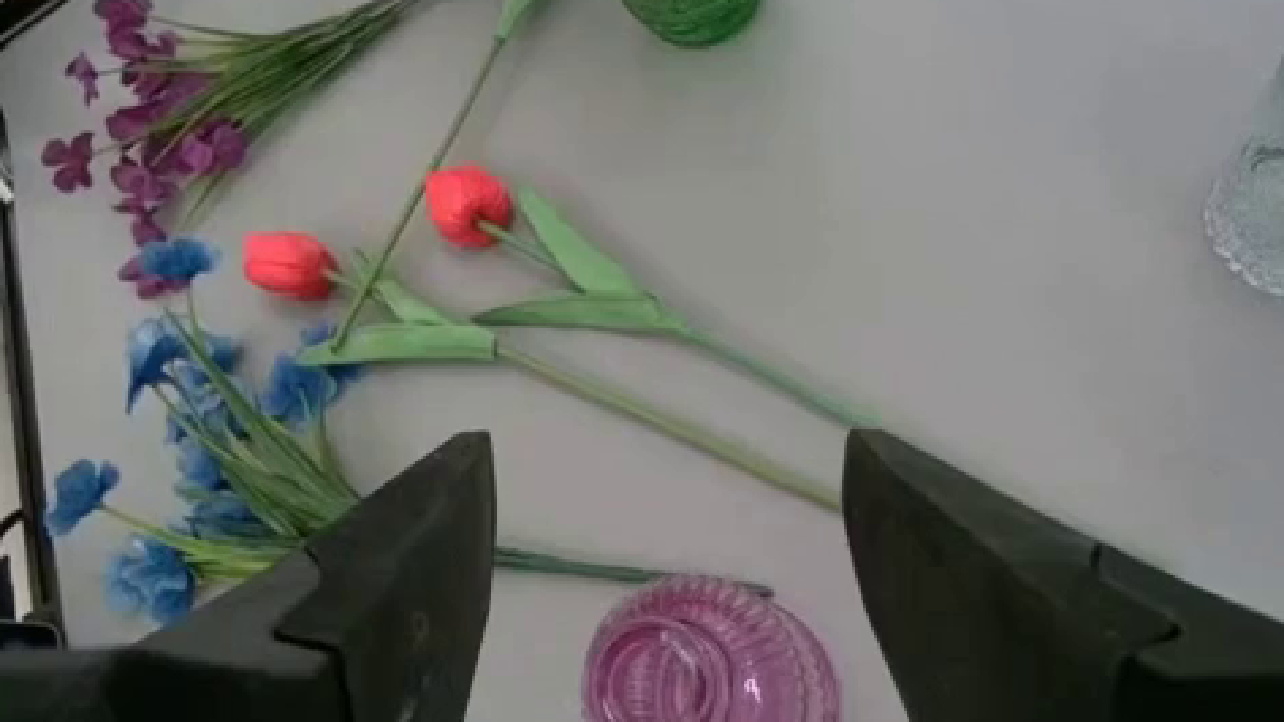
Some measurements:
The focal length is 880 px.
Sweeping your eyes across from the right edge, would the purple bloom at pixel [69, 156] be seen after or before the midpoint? after
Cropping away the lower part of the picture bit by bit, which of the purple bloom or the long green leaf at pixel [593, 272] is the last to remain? the purple bloom
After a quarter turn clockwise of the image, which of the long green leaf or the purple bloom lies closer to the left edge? the long green leaf
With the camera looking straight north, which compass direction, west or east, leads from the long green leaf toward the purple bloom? west
